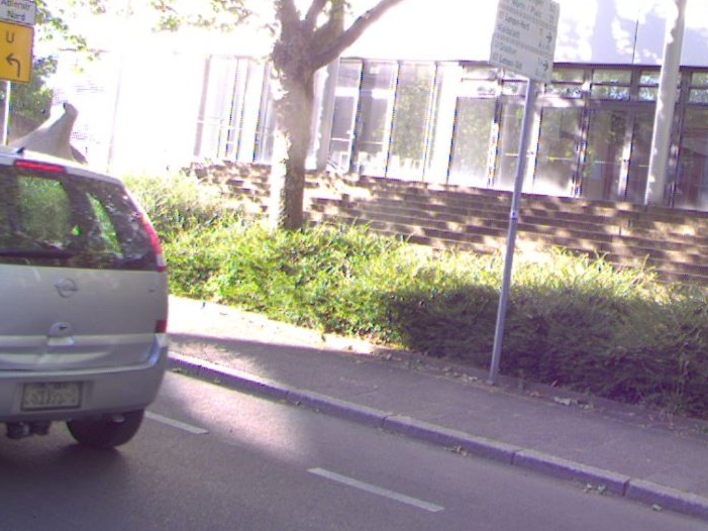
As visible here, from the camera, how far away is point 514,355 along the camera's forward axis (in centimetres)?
942

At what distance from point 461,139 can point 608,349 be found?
57.3 feet

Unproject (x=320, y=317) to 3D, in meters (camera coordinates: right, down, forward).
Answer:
(-0.32, 0.53, 10.85)

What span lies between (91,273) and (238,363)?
4209 millimetres

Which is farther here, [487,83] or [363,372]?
[487,83]

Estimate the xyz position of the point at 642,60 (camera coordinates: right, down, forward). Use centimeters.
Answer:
(662, -454, 2204)

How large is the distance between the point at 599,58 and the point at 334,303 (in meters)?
14.2

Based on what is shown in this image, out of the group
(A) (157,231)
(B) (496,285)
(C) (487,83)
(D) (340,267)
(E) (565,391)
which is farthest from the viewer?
(C) (487,83)

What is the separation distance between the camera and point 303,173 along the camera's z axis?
12082 millimetres

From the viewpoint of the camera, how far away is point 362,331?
10776 millimetres

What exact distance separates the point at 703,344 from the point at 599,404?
1.06m

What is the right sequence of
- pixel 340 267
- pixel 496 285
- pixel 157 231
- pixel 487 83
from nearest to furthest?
pixel 157 231
pixel 496 285
pixel 340 267
pixel 487 83

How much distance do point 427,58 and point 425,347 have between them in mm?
17025

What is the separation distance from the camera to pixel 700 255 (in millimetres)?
15515

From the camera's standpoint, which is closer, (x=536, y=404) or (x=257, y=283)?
(x=536, y=404)

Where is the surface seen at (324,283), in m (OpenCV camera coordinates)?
(-0.28, 0.19, 11.18)

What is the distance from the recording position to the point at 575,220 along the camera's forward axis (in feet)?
58.6

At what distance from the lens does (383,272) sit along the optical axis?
36.2 feet

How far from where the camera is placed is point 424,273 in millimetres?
10781

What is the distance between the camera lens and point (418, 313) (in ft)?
33.7

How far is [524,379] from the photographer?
365 inches

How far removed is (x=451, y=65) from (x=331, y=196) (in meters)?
7.07

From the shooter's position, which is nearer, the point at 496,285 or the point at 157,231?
the point at 157,231
